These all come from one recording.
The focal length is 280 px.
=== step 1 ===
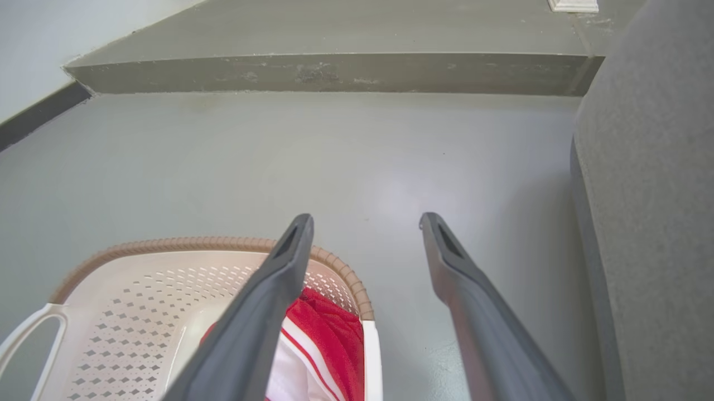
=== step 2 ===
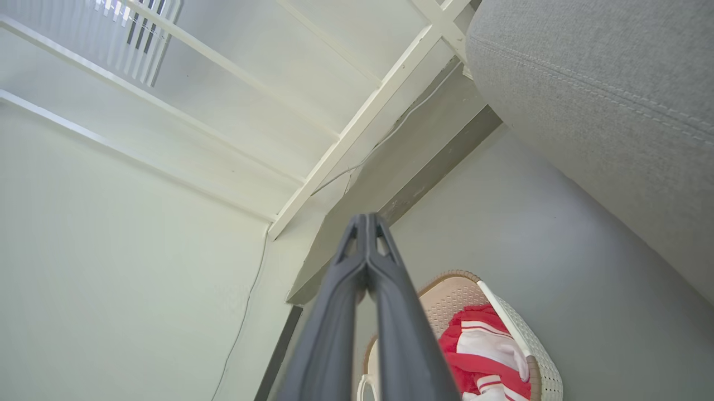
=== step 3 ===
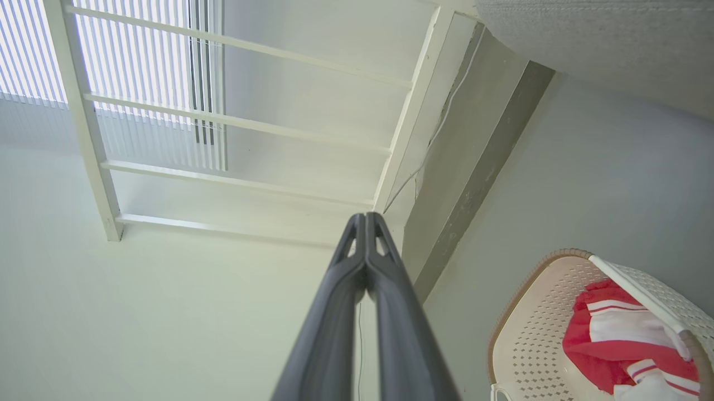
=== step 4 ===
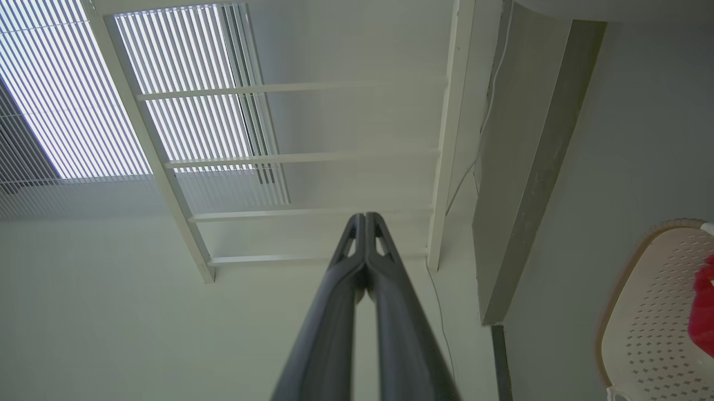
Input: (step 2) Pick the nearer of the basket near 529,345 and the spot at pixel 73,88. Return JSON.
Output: {"answer": "basket near 529,345"}
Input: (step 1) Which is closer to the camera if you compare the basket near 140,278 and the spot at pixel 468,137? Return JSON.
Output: {"answer": "basket near 140,278"}
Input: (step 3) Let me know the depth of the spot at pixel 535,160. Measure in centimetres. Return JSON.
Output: {"answer_cm": 60.3}
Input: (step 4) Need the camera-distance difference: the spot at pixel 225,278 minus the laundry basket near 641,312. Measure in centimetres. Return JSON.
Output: {"answer_cm": 66.2}
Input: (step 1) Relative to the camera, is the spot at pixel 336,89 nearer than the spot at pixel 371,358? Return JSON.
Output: {"answer": false}
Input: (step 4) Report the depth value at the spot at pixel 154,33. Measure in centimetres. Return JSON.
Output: {"answer_cm": 71.5}
